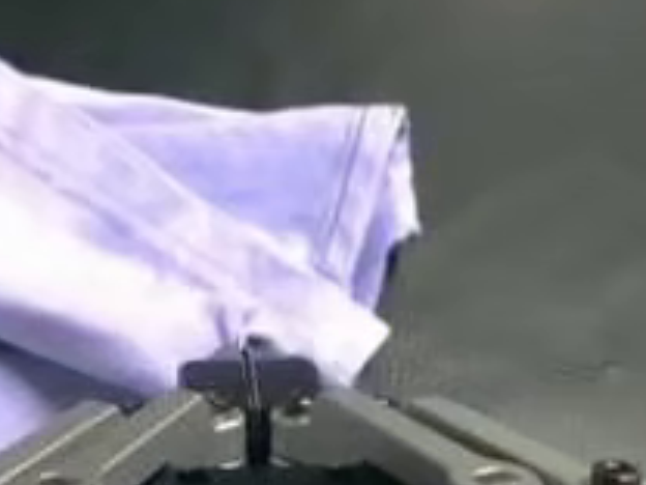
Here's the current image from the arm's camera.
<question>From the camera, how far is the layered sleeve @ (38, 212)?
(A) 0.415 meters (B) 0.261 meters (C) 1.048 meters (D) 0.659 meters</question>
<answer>B</answer>
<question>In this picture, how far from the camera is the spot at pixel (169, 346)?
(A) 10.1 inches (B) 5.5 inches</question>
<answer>A</answer>
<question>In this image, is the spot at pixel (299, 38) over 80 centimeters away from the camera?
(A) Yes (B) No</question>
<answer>B</answer>
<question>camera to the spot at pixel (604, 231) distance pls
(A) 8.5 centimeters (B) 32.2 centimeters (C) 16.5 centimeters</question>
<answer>B</answer>
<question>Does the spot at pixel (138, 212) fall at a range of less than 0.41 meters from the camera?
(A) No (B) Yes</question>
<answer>B</answer>
